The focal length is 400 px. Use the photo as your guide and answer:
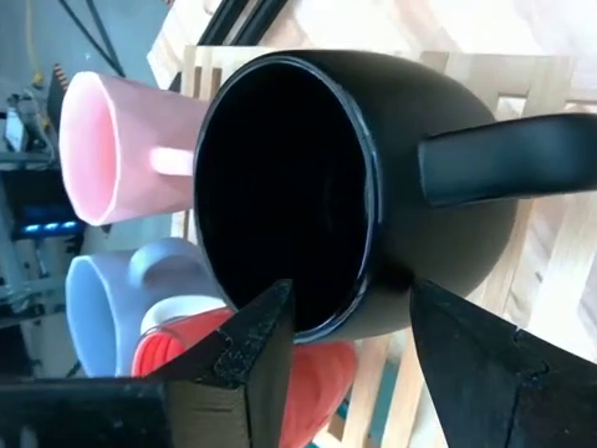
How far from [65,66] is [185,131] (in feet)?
9.25

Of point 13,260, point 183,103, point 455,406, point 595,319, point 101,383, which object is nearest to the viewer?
point 101,383

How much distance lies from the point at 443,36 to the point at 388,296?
0.27 m

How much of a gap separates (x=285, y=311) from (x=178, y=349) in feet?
0.39

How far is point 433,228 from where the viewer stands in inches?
4.25

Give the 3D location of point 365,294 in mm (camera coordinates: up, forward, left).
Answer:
(-18, 104, -17)

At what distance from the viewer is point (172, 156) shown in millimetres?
225

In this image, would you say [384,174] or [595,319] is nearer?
[384,174]

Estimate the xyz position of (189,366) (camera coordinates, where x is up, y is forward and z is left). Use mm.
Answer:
(-22, 62, 17)

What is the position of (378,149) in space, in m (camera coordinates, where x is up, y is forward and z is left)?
(0.018, 0.097, -0.020)

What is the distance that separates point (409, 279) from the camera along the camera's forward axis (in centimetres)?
11.0

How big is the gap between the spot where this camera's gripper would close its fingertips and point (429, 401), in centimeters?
11.1

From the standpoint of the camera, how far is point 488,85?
0.558 feet

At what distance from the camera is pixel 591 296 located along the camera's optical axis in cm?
17.5

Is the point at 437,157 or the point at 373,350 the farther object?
the point at 373,350

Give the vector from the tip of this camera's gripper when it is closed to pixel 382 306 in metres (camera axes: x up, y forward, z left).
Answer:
(-0.003, 0.002, -0.009)

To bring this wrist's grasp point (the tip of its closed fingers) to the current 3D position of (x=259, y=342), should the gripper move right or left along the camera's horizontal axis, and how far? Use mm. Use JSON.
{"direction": "left", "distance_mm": 22}

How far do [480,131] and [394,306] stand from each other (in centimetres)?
5.2

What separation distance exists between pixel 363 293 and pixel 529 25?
26.4cm

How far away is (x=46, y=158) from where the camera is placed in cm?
289.3

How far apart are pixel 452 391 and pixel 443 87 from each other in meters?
0.09

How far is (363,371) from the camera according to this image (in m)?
0.22

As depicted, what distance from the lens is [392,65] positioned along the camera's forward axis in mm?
120

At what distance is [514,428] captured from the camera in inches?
2.33

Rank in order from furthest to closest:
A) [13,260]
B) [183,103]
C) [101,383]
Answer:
[13,260]
[183,103]
[101,383]

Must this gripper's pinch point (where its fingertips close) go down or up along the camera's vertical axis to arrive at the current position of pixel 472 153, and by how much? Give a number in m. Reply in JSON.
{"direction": "up", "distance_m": 0.037}
